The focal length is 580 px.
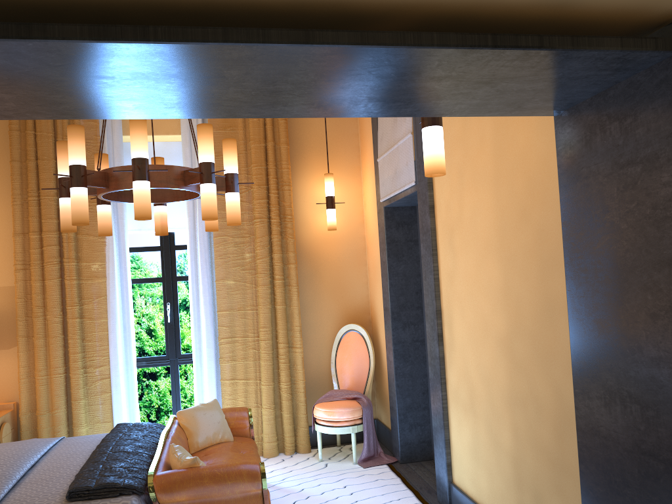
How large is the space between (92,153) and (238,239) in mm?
1468

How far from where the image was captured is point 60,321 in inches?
195

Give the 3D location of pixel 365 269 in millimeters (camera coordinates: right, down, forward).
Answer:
(286, 51, 5700)

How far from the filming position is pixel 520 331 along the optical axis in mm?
2845

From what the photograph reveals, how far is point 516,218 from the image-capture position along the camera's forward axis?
2814mm

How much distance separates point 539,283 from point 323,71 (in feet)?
5.29

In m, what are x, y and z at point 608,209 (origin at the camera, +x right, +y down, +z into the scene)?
(0.85, -0.17, 1.81)

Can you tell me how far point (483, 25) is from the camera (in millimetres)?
1484

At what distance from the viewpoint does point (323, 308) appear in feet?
18.4

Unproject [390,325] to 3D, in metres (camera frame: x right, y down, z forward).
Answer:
(0.46, 0.52, 4.91)

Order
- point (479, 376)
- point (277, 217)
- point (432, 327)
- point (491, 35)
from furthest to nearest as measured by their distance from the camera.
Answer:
point (277, 217) → point (432, 327) → point (479, 376) → point (491, 35)

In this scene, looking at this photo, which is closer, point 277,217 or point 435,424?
point 435,424

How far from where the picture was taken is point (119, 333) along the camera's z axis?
511 cm

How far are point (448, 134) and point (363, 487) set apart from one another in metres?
2.63

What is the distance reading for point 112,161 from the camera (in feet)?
17.0

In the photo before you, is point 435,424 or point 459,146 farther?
point 435,424

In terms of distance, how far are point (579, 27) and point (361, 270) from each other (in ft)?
13.9

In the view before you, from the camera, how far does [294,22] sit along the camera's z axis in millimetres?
1399

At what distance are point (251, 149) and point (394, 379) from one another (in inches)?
95.4

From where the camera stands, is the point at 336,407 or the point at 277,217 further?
the point at 277,217

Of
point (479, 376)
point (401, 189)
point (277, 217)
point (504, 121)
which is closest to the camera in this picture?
point (504, 121)

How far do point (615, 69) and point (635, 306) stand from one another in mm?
681

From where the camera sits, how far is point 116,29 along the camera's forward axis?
1.23 m
